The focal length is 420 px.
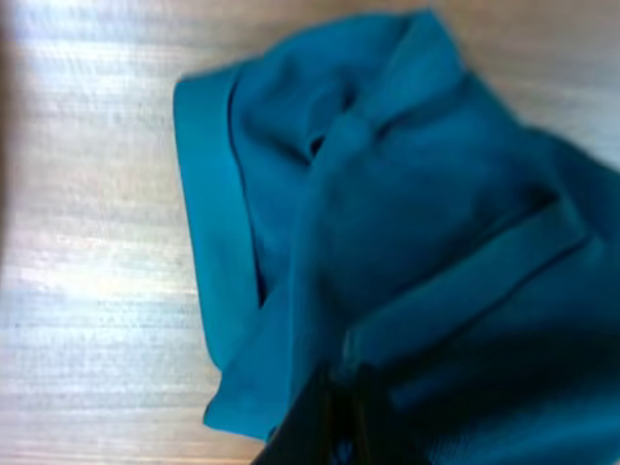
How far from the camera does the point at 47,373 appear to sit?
0.280 metres

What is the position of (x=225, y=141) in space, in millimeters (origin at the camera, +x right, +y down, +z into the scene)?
(-42, -45, 213)

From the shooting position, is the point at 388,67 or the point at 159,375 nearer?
the point at 388,67

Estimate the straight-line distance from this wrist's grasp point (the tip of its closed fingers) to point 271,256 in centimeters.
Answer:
14.9

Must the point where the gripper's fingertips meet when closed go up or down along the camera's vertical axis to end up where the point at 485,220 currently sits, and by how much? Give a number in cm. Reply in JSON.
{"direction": "up", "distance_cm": 4.0}

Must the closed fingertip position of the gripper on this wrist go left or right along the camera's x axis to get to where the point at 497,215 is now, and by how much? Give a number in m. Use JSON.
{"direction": "right", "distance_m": 0.091}

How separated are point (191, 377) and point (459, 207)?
202mm

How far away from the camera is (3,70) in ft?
0.690

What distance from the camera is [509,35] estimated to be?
0.203m

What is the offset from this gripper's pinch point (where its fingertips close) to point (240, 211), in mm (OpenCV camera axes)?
(-44, -45, 134)

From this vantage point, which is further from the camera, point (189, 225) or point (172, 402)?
point (172, 402)

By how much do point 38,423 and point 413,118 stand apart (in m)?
0.312

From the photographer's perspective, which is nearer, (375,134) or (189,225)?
(375,134)

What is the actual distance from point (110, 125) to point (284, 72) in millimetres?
94

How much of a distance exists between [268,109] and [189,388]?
19.2cm

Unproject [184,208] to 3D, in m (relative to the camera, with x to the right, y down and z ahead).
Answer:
(-0.069, -0.013, 0.238)

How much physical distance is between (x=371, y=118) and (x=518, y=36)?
0.087 metres

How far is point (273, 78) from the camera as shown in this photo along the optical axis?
199mm

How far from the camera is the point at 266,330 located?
25.1cm

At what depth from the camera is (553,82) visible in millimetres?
212

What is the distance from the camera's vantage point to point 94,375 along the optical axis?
281 millimetres

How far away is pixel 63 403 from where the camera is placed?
11.41 inches

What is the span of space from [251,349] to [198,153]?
11.8cm

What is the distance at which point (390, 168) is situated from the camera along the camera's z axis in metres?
0.208

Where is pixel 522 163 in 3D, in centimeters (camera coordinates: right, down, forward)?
(11.0, -3.6, 20.8)

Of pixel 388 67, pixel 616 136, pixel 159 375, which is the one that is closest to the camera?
pixel 388 67

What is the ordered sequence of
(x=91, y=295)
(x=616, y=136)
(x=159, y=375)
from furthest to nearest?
(x=159, y=375), (x=91, y=295), (x=616, y=136)
